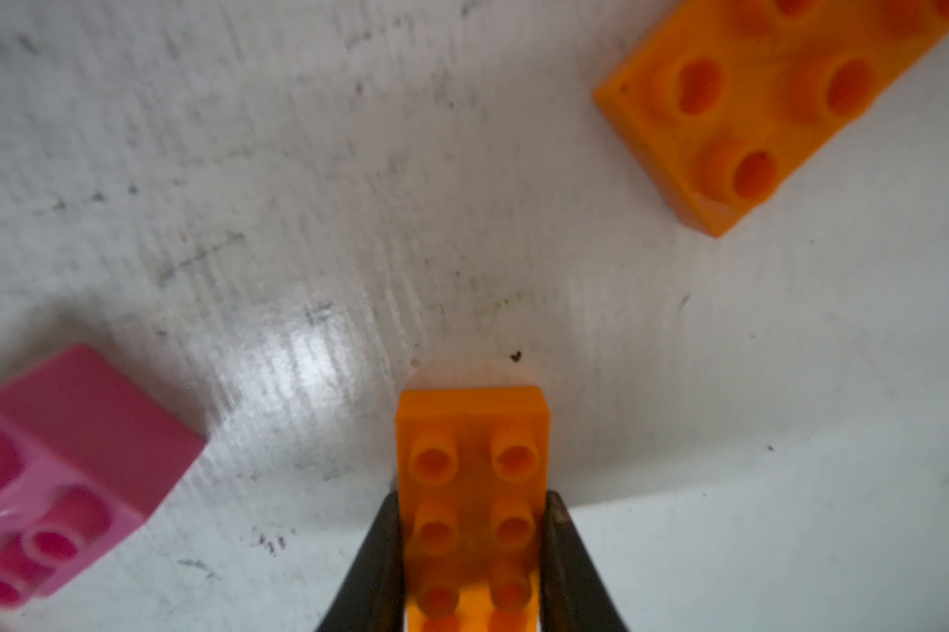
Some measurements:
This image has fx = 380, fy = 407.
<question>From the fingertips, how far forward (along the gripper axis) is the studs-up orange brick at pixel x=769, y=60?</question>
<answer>Approx. 0.010 metres.</answer>
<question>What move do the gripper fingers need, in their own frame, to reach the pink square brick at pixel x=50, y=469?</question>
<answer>0.073 metres to the left, 0.034 metres up and 0.016 metres back.</answer>
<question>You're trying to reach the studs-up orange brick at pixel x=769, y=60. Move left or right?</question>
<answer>Right.</answer>
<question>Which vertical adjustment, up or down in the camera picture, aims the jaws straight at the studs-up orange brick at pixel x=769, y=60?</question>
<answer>Up.</answer>
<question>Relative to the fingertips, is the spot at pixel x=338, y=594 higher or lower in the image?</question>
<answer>Lower.</answer>
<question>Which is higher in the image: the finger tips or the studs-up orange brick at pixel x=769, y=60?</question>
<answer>The studs-up orange brick at pixel x=769, y=60.</answer>
